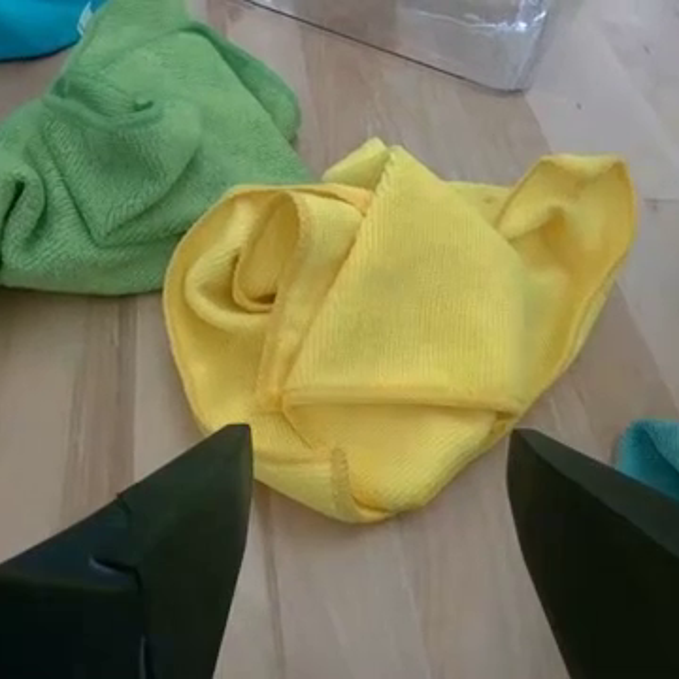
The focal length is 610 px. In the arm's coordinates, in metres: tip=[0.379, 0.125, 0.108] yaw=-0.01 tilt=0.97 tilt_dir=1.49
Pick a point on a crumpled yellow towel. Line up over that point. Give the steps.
Crumpled yellow towel: pixel (381, 321)
Going straight down, the gripper lands at: (326, 593)
Offset right in the picture ≈ 0.015 m
Offset up in the picture ≈ 0.084 m
Picture right, in the arm's axes = (cos(yaw), sin(yaw)) = (cos(-0.01), sin(-0.01)) = (1.000, -0.010)
Picture up, in the arm's axes = (-sin(yaw), cos(yaw)) = (0.010, 1.000)
Move = offset right × picture right + offset up × picture up = 0.015 × (1.000, -0.010) + 0.084 × (0.010, 1.000) = (0.016, 0.084) m
Target = tip + move = (0.379, 0.125) + (0.016, 0.084) = (0.395, 0.209) m
Distance to move = √(0.016² + 0.084²) = 0.086 m
Already lined up (within 0.02 m)? 0.086 ≥ 0.02, so no
